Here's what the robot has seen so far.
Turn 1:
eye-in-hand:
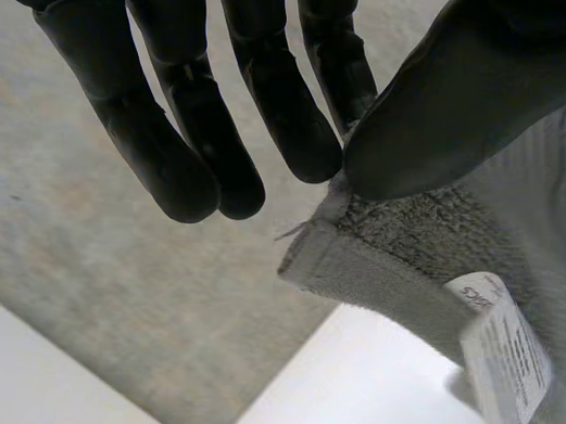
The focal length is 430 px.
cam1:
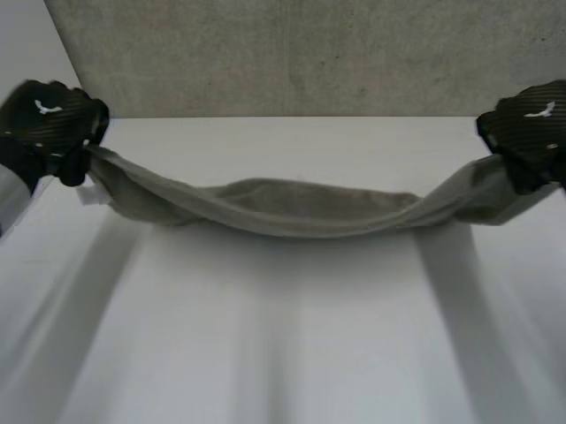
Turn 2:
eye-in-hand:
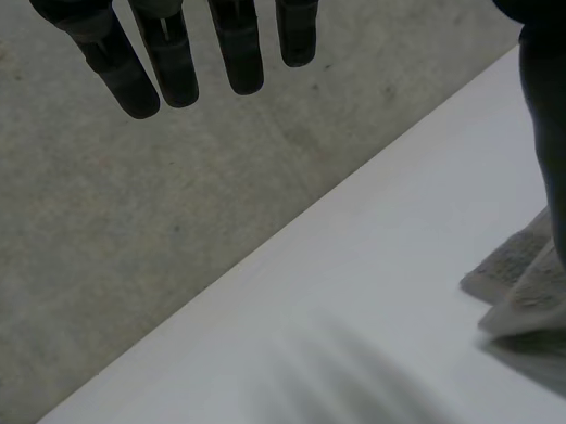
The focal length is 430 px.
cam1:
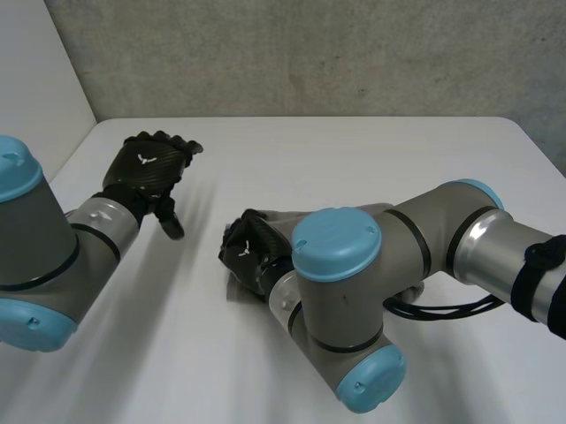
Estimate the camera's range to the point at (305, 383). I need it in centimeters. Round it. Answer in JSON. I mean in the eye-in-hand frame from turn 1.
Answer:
{"estimate_cm": 60}
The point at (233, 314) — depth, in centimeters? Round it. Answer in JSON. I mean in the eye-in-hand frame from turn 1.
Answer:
{"estimate_cm": 68}
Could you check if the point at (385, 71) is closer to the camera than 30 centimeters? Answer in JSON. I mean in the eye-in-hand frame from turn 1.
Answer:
{"estimate": false}
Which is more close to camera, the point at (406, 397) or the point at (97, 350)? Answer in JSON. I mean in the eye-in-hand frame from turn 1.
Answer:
{"estimate": "point at (406, 397)"}
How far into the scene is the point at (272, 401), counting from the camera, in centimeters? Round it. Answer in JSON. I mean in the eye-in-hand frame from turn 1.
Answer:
{"estimate_cm": 64}
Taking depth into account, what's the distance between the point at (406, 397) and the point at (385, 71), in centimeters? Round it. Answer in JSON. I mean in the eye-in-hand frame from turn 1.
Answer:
{"estimate_cm": 53}
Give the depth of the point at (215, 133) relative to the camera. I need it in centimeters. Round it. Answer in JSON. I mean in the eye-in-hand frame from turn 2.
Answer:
{"estimate_cm": 65}
